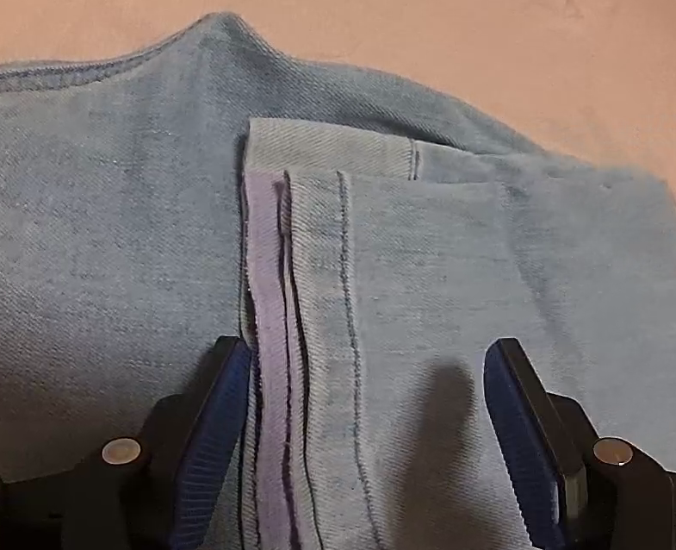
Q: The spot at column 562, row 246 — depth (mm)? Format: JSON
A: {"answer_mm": 194}
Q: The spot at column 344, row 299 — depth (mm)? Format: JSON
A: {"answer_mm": 146}
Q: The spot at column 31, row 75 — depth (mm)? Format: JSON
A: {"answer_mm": 125}
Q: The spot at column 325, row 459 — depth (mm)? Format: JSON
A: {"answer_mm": 126}
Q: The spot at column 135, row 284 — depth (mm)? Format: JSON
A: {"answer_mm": 124}
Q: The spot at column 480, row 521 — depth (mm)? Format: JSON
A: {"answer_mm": 132}
